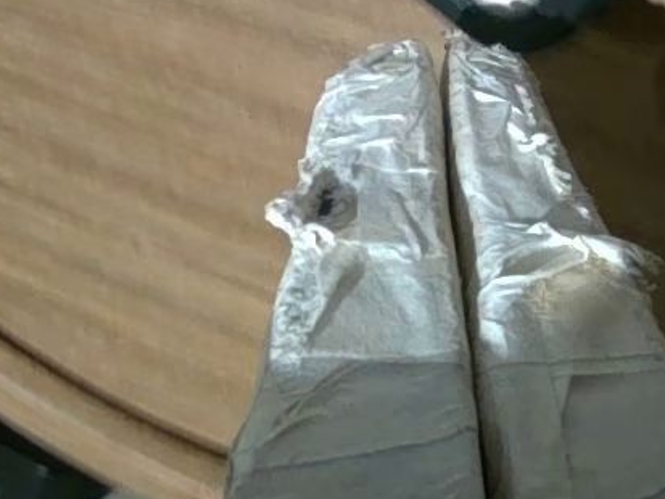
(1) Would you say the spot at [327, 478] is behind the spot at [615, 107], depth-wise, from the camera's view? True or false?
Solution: False
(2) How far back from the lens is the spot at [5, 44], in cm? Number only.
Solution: 21.1
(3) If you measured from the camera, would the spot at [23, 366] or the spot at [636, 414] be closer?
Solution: spot at [636, 414]
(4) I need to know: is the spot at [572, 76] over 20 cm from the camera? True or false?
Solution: False
